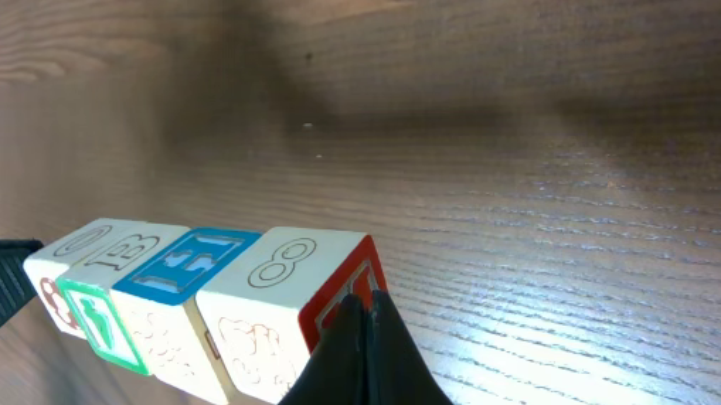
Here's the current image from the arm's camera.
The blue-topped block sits 0.114 m from the camera.
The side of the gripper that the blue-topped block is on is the left.
